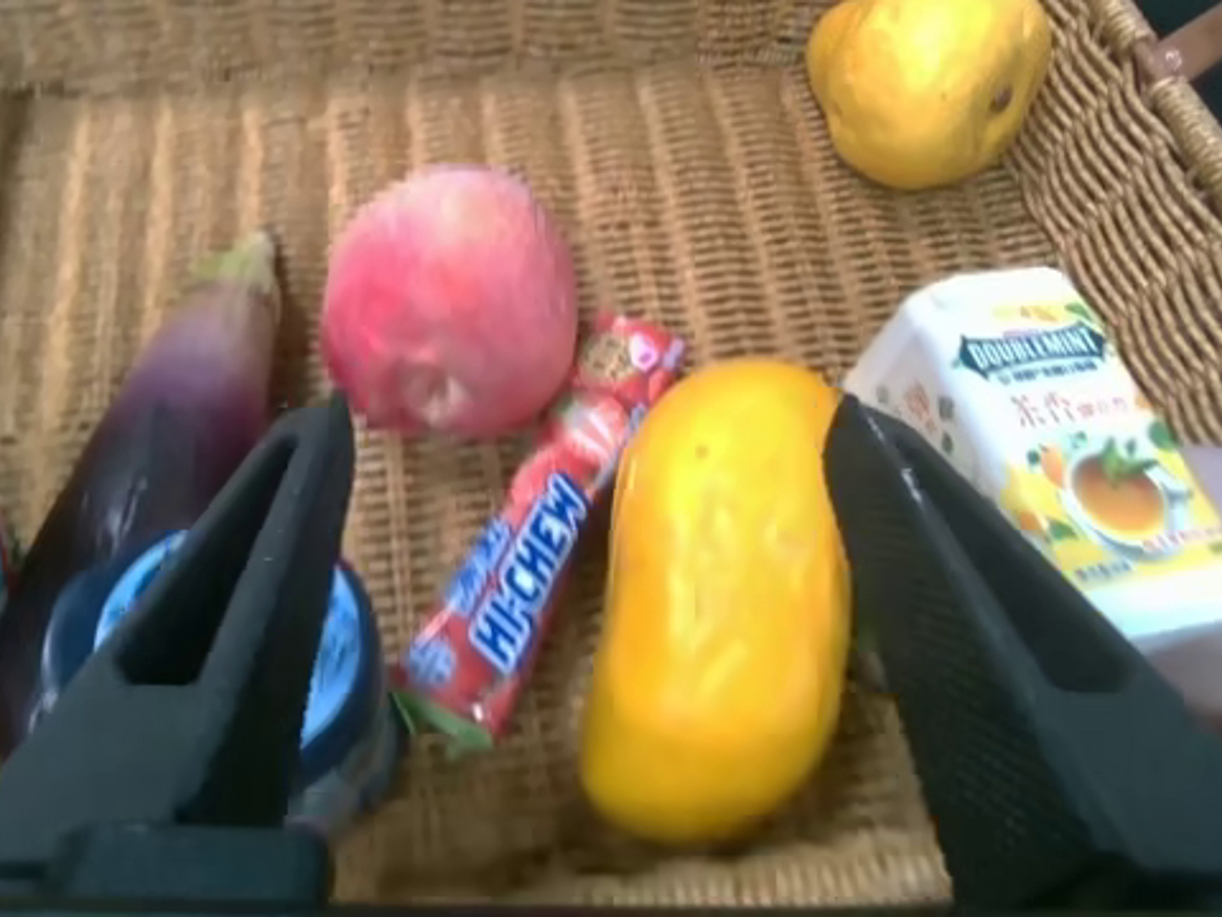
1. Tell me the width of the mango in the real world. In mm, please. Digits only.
55
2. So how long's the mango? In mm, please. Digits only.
114
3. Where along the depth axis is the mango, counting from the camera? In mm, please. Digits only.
178
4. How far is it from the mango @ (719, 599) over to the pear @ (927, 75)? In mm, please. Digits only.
194
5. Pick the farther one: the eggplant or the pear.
pear
